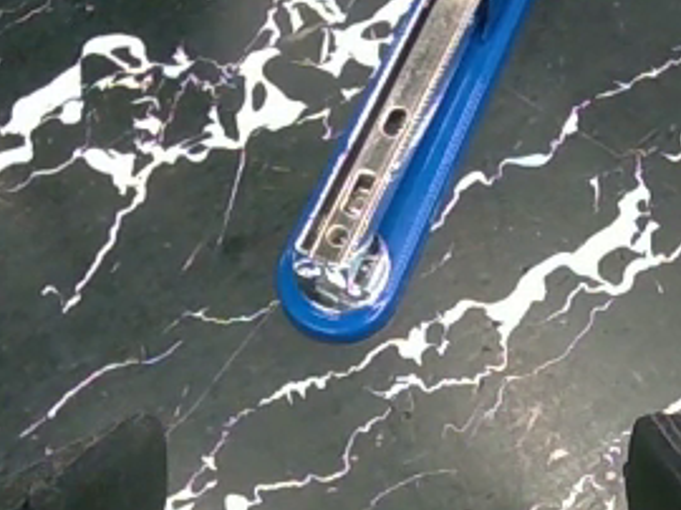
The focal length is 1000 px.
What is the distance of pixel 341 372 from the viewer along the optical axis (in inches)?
11.57

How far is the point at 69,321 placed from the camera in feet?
1.01

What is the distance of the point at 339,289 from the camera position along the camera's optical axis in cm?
28.3

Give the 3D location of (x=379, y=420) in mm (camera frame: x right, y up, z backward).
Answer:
(12, -48, -288)

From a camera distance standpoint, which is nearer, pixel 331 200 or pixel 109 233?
pixel 331 200

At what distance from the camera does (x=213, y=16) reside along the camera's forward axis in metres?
0.33

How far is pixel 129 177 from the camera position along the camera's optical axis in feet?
1.05

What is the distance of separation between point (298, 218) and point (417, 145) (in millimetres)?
45

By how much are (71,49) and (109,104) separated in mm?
24

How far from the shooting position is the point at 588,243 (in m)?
0.29

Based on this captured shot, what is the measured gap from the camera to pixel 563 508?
275 millimetres

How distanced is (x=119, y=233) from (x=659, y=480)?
220mm

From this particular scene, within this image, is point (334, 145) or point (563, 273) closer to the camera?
point (563, 273)

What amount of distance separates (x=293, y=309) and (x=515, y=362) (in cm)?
6.7

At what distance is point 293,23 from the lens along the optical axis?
1.072 ft

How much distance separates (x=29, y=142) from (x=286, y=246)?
90 mm

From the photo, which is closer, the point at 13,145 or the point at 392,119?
the point at 392,119

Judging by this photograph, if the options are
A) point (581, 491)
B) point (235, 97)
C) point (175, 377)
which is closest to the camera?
point (581, 491)

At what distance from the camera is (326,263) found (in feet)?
0.91

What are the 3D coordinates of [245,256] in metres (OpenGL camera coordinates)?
(-0.028, -0.001, -0.307)

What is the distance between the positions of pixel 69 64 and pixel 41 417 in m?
0.11

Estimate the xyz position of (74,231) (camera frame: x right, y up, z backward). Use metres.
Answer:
(-0.081, 0.007, -0.316)

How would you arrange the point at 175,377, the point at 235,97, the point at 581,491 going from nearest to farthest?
the point at 581,491 < the point at 175,377 < the point at 235,97
